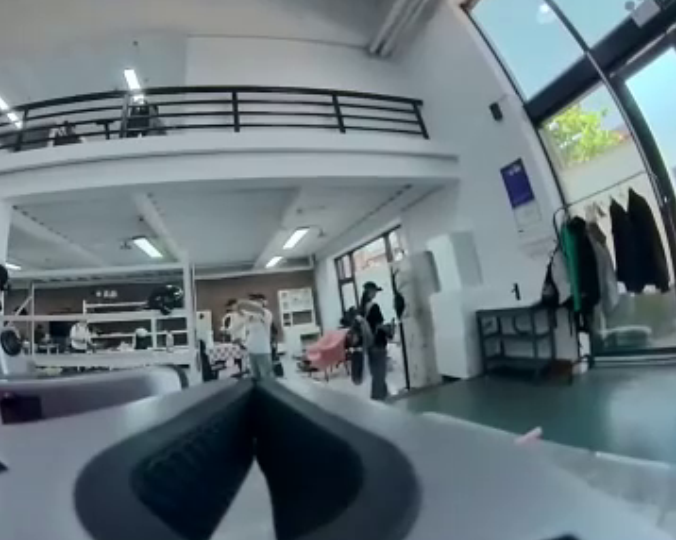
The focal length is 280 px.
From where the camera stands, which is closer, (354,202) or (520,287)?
(520,287)

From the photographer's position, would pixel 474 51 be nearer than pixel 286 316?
Yes

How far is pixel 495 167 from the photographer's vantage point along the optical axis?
3.134 metres

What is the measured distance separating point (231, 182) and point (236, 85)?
1.392 meters

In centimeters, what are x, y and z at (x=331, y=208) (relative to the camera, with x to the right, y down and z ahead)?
(-9.0, -101.7, 472.4)

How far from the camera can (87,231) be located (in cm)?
333.0

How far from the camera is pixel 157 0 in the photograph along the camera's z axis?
2516mm

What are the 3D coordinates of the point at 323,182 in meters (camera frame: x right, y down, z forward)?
(-0.131, -0.948, 3.016)

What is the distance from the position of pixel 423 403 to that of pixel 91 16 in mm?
6639

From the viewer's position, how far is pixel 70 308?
5058mm

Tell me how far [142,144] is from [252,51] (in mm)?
2270

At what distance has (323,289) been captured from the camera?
22.545 feet

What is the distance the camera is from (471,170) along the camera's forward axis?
3.456m

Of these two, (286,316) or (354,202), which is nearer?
(354,202)

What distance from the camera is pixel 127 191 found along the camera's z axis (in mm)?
2218

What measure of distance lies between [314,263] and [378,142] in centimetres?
421.4

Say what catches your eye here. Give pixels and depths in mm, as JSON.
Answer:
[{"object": "railed balcony", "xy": [146, 114], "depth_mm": 2495}]

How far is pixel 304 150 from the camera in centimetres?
279.9
